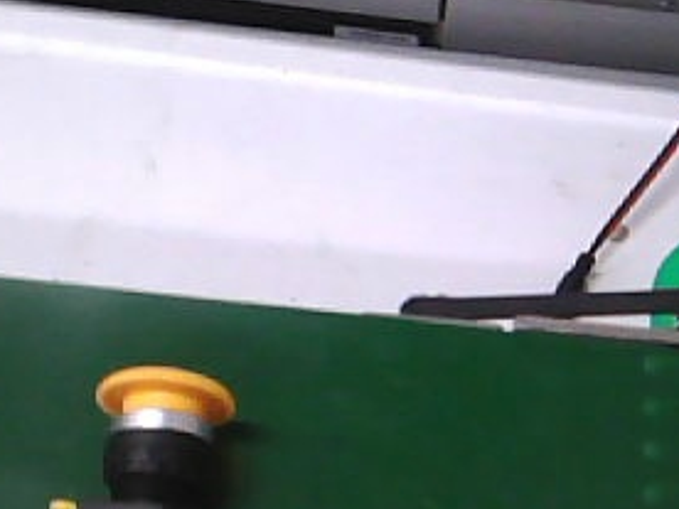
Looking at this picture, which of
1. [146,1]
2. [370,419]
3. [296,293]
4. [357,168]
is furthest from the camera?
[146,1]

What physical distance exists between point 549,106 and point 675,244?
86 mm

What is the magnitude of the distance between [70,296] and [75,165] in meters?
0.125

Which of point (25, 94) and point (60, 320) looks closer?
point (60, 320)

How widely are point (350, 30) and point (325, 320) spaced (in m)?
0.205

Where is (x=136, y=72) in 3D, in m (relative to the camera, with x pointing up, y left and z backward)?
(0.077, 0.085, -0.533)

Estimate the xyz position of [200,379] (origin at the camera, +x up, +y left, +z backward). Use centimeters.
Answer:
(-3.5, 3.9, -34.4)

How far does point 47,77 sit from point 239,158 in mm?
91

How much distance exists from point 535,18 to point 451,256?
0.118 meters

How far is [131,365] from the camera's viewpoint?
0.377 meters

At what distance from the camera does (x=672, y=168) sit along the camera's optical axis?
0.503 meters

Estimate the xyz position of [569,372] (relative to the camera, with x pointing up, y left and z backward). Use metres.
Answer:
(-0.037, -0.072, -0.372)

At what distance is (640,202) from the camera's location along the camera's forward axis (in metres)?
0.493

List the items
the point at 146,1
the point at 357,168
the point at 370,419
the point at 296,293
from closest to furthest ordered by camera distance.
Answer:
the point at 370,419 → the point at 296,293 → the point at 357,168 → the point at 146,1

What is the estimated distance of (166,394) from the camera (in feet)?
1.126

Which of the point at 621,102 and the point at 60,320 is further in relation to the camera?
the point at 621,102

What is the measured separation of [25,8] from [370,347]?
265 mm

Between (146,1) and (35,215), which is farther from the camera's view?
(146,1)

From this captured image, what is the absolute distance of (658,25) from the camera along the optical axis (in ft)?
1.682

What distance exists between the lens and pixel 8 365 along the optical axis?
37.7cm

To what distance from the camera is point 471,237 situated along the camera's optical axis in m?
0.485

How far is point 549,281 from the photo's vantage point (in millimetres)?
472

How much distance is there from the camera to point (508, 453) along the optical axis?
0.358 meters
